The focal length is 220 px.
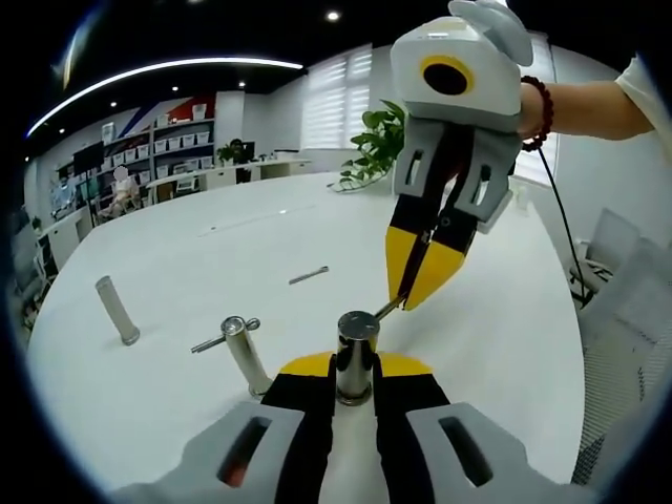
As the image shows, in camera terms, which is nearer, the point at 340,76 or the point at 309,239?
the point at 309,239

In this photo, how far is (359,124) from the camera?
2.826 m

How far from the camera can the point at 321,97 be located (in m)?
3.173

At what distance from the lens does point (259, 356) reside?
0.144 m

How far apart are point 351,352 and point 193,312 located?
17.4 cm

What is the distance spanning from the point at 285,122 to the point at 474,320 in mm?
5118

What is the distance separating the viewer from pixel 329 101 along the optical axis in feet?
10.125

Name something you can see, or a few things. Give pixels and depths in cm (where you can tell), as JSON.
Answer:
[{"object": "loose cotter pin", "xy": [310, 275], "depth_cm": 25.1}, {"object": "upright metal pin", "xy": [357, 348], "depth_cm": 9.7}, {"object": "thin cotter pin", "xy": [387, 307]}]

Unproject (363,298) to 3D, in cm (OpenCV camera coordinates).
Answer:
(1.2, 4.2, 21.8)

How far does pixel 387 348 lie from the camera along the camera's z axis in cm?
16.1

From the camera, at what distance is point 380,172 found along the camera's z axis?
2.493 ft

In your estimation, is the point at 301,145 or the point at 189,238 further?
the point at 301,145

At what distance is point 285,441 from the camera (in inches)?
1.67

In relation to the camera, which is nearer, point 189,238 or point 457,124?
point 457,124

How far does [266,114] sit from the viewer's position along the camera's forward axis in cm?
445.5

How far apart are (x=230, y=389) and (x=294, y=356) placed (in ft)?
0.180

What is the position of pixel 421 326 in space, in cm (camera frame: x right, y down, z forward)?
(6.2, 6.2, 18.4)

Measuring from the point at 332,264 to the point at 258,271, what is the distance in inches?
3.62
